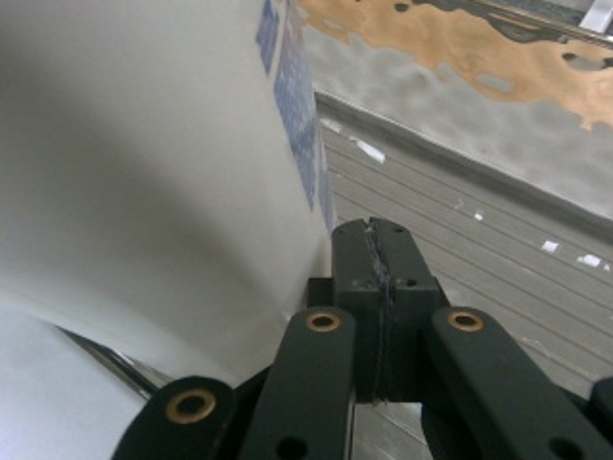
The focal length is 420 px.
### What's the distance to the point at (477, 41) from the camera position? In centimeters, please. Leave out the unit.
14.8

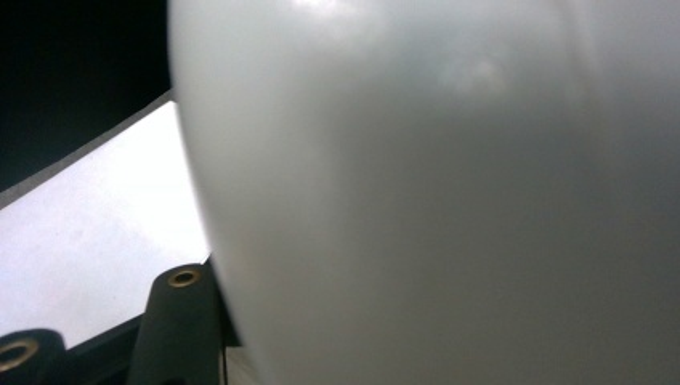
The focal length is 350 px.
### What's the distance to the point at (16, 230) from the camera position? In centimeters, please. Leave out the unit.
31.4

